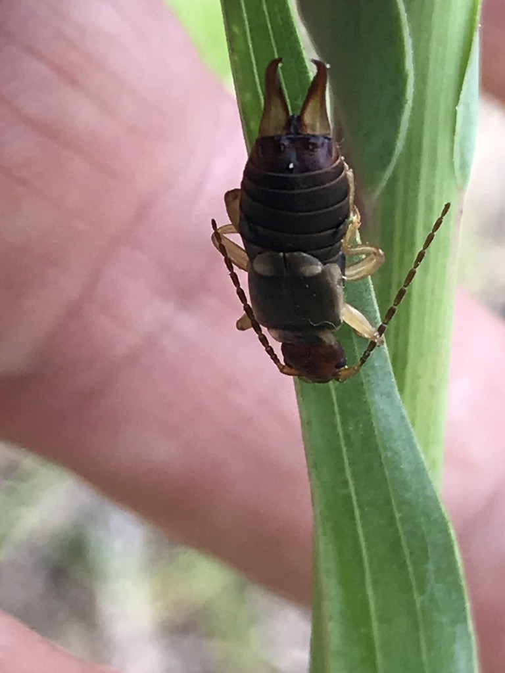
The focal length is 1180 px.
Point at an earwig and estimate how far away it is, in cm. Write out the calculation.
Position in the image: (301, 239)
Endpoints: (279, 58), (317, 382)
Apparent size = sqrt((317 - 279)**2 + (382 - 58)**2) = 326 px
Physical size ~ 1.2 cm
Depth = focal length * physical size / apparent size = 1180 * 1.2 / 326 = 4.3 cm
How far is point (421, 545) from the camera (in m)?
0.040
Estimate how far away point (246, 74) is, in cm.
3.8
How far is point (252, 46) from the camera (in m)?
0.038
